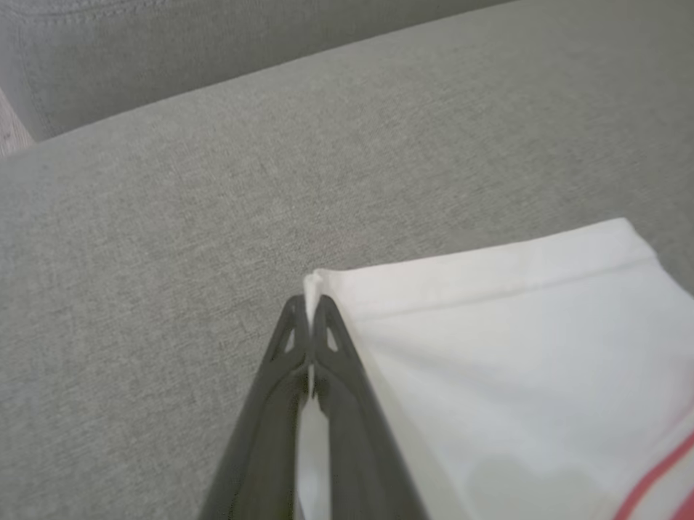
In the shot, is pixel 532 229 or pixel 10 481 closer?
pixel 10 481

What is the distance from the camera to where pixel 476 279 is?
13.0cm

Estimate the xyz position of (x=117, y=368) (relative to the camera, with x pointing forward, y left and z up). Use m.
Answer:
(0.105, 0.074, -0.035)

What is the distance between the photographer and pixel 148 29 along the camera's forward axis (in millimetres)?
228

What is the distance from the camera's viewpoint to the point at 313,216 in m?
0.133

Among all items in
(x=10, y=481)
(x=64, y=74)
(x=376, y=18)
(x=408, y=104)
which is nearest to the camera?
(x=10, y=481)

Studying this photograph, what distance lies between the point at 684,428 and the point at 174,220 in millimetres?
184

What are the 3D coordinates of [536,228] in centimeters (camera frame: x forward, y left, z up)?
(14.0, -7.1, 1.2)

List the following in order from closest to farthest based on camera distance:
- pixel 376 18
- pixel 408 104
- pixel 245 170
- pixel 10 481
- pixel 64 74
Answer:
pixel 10 481
pixel 245 170
pixel 408 104
pixel 64 74
pixel 376 18

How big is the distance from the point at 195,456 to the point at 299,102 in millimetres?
145

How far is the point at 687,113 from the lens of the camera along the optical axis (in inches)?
6.93

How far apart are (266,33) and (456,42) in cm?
15.3

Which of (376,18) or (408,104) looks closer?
(408,104)

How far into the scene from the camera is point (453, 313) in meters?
0.124

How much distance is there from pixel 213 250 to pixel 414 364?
0.260ft

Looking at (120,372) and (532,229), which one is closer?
(120,372)

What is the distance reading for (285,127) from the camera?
5.97 inches

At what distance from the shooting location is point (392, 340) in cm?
11.8

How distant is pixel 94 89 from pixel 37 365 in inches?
8.63

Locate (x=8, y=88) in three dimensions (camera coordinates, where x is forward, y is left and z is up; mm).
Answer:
(244, 262, 135)

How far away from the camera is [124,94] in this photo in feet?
0.803

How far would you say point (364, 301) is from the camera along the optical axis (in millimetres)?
122

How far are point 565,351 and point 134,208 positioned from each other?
16.1cm
